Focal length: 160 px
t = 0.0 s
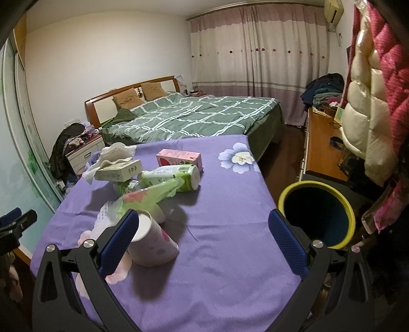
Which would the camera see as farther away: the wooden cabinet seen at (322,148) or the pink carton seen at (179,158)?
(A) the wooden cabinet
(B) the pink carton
(A)
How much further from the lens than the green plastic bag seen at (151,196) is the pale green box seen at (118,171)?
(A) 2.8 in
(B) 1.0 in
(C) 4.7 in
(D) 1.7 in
(A)
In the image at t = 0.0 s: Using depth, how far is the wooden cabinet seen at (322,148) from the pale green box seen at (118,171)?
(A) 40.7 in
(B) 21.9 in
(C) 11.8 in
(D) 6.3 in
(A)
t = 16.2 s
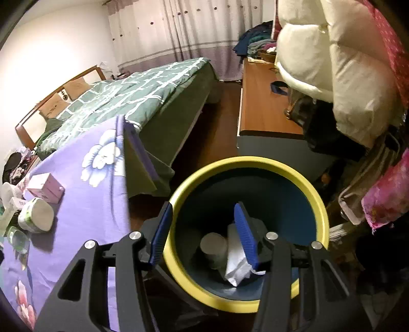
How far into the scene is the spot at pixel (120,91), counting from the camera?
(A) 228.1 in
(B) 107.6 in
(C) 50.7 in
(C)
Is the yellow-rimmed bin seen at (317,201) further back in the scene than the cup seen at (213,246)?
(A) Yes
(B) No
(B)
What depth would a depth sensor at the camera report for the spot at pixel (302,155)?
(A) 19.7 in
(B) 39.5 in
(A)
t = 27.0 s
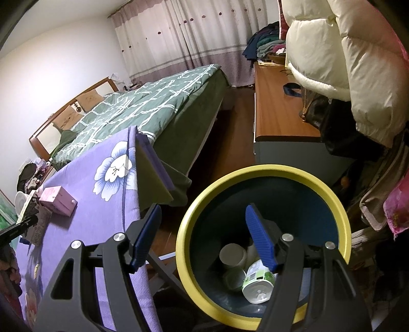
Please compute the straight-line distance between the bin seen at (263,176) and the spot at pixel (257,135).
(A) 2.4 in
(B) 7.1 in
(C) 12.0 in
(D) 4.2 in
(C)
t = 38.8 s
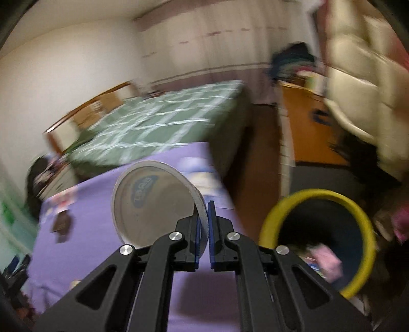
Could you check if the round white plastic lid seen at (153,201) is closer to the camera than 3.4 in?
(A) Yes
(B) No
(B)
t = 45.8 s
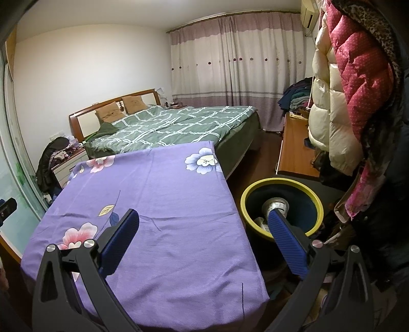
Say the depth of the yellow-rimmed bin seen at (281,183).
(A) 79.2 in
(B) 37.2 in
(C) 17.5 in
(C)
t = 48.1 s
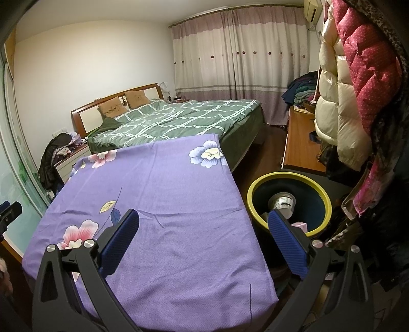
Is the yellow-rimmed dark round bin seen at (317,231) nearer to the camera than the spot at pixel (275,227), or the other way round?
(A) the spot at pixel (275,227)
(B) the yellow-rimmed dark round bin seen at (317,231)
(A)
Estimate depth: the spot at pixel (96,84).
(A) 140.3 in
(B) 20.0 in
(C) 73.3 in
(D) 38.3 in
(C)
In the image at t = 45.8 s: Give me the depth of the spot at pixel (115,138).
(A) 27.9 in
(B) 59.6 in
(B)
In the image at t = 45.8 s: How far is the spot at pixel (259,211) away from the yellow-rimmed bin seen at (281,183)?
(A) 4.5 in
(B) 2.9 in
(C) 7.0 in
(A)
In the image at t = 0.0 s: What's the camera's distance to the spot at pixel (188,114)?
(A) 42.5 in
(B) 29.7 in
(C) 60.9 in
(C)
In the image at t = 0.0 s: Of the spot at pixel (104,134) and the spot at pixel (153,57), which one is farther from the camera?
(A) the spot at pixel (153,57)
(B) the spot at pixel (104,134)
(A)
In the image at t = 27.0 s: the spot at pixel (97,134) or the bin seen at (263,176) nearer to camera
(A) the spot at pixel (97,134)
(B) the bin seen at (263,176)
(B)
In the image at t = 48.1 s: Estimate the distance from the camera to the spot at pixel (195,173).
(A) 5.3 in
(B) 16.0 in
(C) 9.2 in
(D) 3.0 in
(B)
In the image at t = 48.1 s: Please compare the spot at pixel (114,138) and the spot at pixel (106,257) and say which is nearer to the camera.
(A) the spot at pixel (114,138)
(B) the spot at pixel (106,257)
(B)
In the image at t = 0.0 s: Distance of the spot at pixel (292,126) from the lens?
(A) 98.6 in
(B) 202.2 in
(A)
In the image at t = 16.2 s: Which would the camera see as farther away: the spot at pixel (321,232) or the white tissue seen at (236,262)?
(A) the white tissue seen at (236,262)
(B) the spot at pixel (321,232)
(A)
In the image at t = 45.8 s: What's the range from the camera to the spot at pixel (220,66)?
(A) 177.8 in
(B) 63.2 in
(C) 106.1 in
(C)
